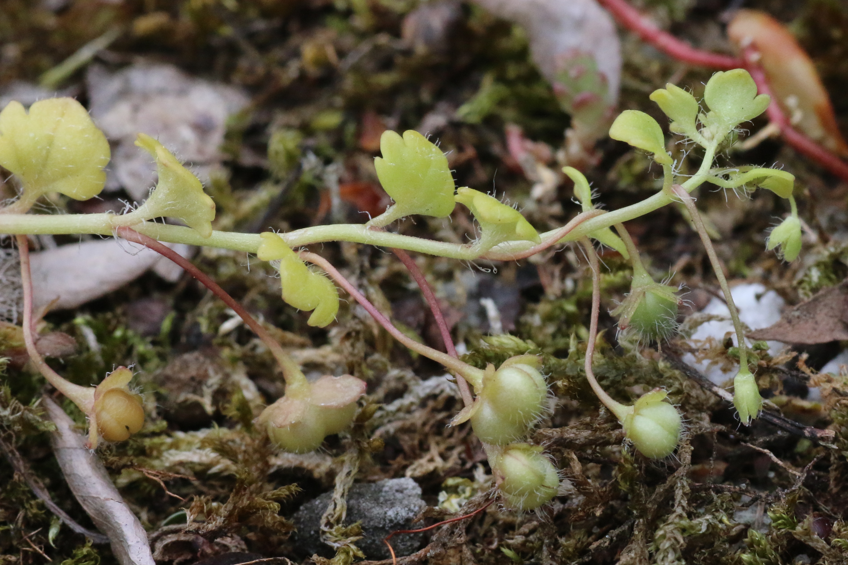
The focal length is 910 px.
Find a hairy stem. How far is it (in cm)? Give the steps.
Location: (227, 300)
Edges: (120, 227), (305, 378)
Span in the image = √((305 − 120)² + (378 − 227)²) = 239 px
Physical span ≈ 1.0 cm
Distance from the camera = focal length × physical span / span in the image = 910 × 1.0 / 239 = 3.8 cm
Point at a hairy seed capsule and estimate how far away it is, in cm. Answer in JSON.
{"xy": [510, 401], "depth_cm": 3.6}
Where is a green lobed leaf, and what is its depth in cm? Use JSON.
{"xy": [176, 191], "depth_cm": 3.7}
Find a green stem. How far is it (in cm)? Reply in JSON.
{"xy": [718, 273], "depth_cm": 3.7}
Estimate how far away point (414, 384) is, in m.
0.05
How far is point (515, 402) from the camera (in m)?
0.04
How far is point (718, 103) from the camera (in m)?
0.04
